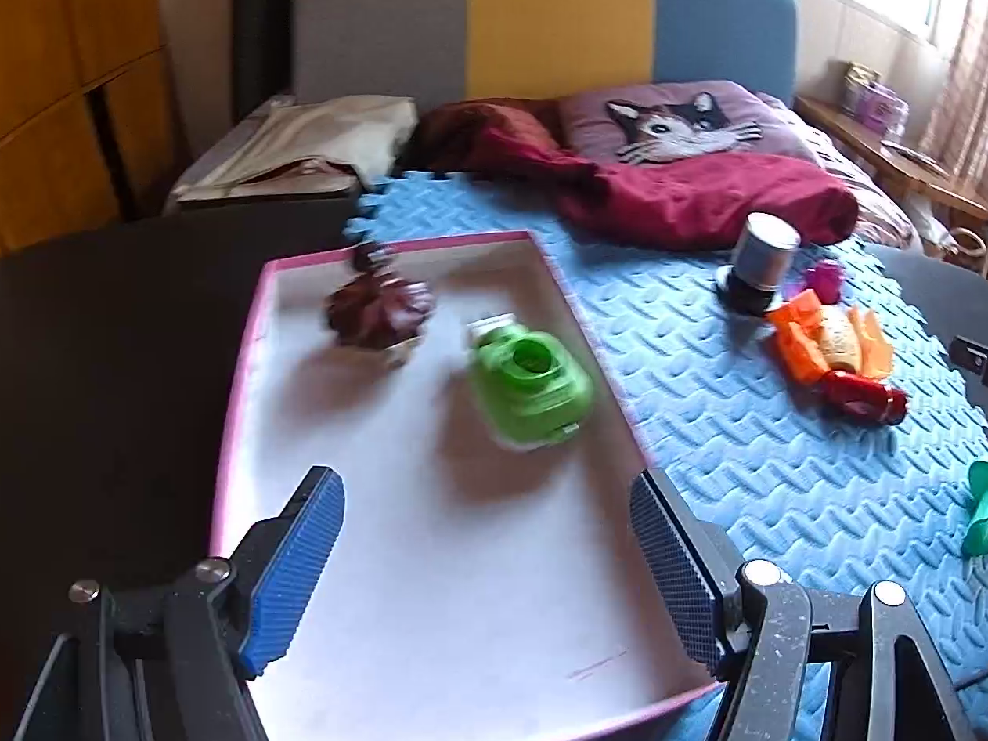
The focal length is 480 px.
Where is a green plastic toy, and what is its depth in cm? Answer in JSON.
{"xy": [535, 392], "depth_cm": 22.0}
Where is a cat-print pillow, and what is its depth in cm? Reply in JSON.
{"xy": [656, 123], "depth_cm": 71.7}
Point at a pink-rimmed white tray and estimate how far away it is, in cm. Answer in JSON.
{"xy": [487, 614], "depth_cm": 17.7}
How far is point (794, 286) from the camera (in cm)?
35.7
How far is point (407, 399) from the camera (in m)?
0.26
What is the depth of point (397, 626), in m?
0.17
